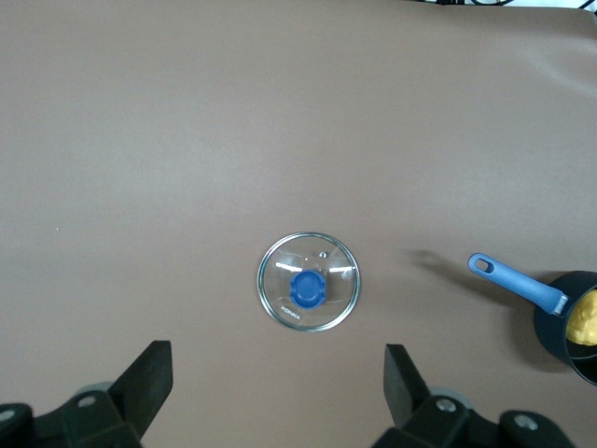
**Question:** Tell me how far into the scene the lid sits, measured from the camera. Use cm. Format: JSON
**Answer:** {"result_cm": 56.4}

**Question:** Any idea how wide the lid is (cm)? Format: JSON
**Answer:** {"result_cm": 17.2}

